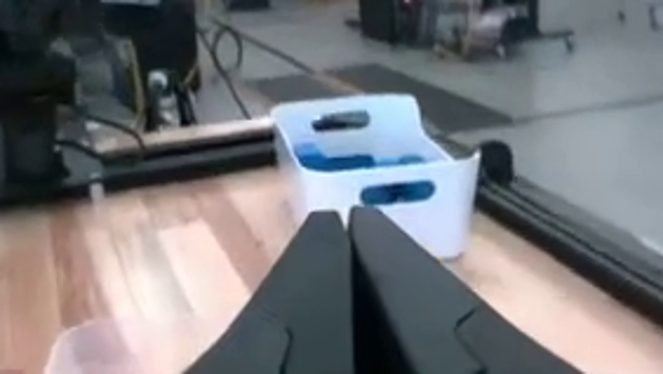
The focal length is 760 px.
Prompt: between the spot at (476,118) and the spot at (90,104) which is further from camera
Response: spot at (476,118)

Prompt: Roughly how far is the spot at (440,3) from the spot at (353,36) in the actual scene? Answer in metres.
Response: 0.65

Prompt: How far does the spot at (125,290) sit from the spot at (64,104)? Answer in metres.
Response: 0.24

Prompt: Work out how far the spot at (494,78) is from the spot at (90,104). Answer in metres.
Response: 4.11

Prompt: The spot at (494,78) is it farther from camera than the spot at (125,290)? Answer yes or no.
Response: yes

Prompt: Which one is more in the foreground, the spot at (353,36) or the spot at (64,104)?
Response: spot at (64,104)

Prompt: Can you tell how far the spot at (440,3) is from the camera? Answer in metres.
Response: 5.32

